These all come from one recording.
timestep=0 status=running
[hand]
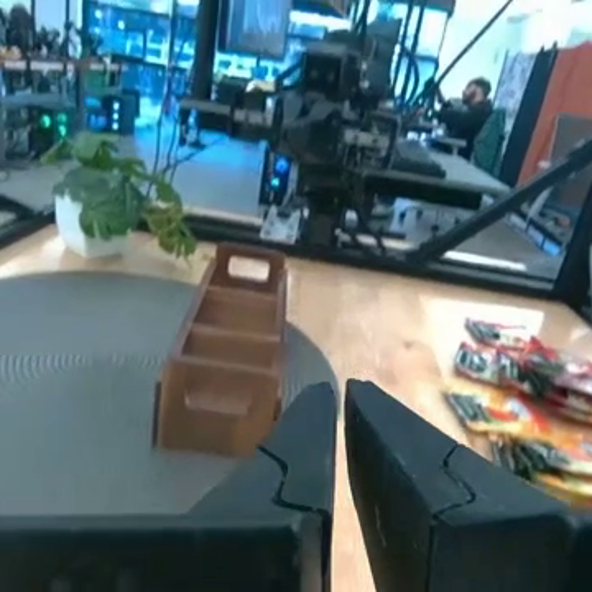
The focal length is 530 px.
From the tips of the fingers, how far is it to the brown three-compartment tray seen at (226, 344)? 0.271 m.
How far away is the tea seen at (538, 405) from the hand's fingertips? 0.420 m.
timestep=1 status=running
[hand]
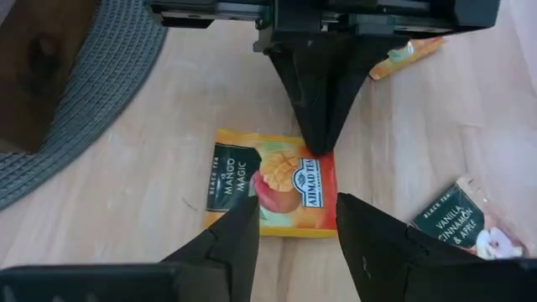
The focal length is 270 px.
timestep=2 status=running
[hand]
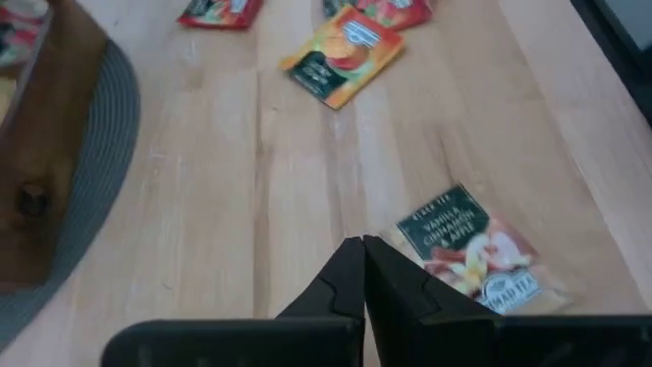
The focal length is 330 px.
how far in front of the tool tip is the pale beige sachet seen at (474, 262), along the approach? 0.044 m.
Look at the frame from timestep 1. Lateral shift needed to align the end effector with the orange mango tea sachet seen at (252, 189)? 0.021 m to the left.
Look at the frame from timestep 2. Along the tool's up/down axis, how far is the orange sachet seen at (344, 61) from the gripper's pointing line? 0.059 m up.
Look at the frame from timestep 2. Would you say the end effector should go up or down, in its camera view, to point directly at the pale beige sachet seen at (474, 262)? Down.
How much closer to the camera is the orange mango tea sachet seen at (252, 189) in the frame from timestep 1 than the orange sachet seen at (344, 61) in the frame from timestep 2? 0.081 m.
